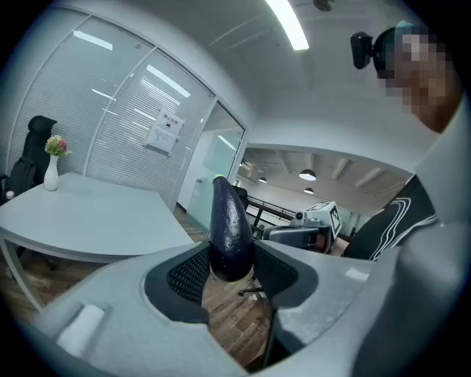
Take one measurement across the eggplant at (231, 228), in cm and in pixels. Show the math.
Actual span ≈ 3.8 cm
Opposite edges: (209, 229), (250, 228)
Apparent span = √((250 - 209)² + (229 - 228)²) = 41 px
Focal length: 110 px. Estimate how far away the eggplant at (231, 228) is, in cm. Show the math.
Distance = focal length × actual span / apparent span = 110 × 3.8 / 41 = 10.2 cm
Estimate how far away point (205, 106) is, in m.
1.414
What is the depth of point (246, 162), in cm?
553.0
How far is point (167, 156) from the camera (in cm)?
123.5
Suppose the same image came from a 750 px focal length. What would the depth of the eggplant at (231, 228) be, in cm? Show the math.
Distance = focal length × actual span / apparent span = 750 × 3.8 / 41 = 69.5 cm
